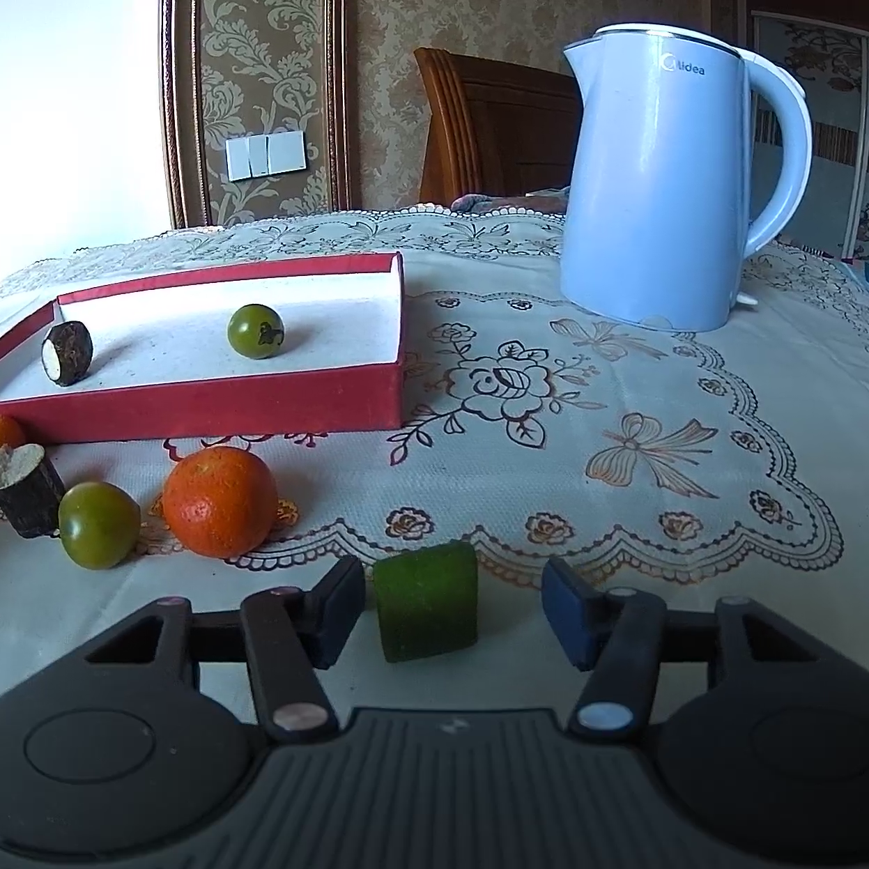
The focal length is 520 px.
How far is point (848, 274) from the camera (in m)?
0.603
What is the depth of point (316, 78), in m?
0.882
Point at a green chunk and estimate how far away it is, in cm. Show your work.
Pixel: (424, 589)
Edges: (377, 608), (476, 594)
Apparent size = √((476 − 377)² + (608 − 594)²) = 100 px
Physical size ≈ 2.7 cm
Depth = focal length × physical size / apparent size = 520 × 2.7 / 100 = 14.0 cm
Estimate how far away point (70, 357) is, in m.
0.270
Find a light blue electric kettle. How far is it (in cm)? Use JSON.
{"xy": [660, 237], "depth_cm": 32.9}
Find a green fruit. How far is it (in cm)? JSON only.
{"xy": [98, 517], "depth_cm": 15.4}
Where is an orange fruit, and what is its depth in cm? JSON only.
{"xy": [218, 495], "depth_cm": 16.1}
